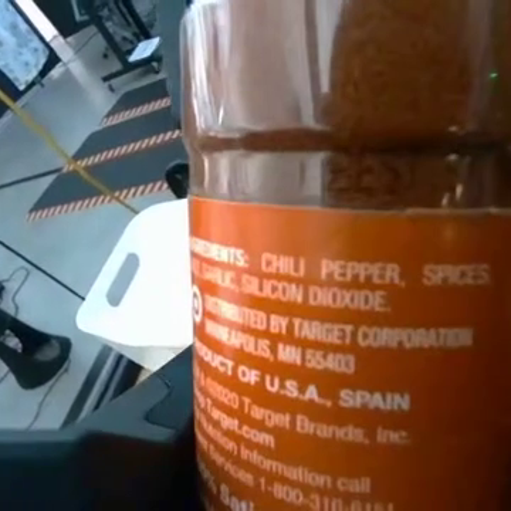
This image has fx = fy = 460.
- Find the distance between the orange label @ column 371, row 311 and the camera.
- 2 inches.
